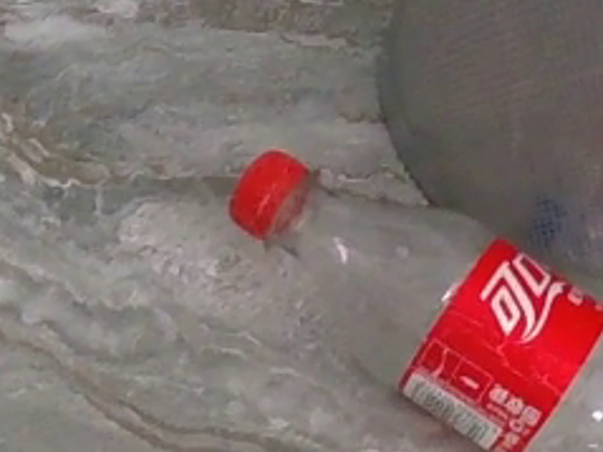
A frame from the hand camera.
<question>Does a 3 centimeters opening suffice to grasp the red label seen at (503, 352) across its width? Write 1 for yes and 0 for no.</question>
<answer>0</answer>
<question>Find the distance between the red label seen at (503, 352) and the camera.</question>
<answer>Maybe 0.305 meters.</answer>
